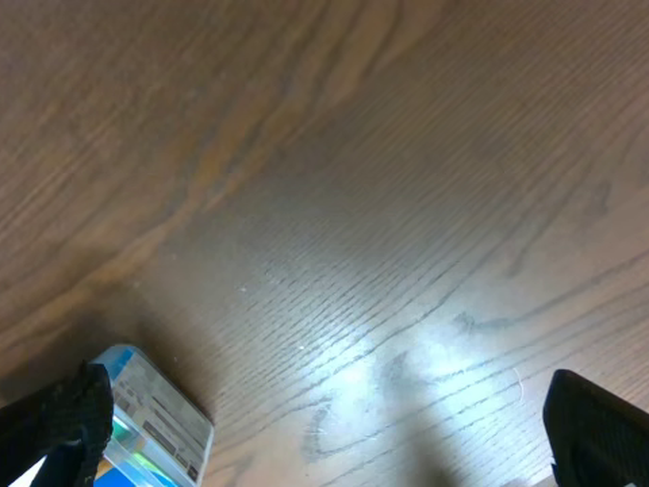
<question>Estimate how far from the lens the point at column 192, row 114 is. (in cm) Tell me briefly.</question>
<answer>Roughly 29.4 centimeters from the viewpoint.</answer>
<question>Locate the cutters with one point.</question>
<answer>I don't see the cutters anywhere in the frame.</answer>
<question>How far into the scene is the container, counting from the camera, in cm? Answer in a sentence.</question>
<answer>The depth is 30.7 centimeters.</answer>
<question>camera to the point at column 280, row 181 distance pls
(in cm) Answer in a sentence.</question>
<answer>I'd estimate 30.7 centimeters.</answer>
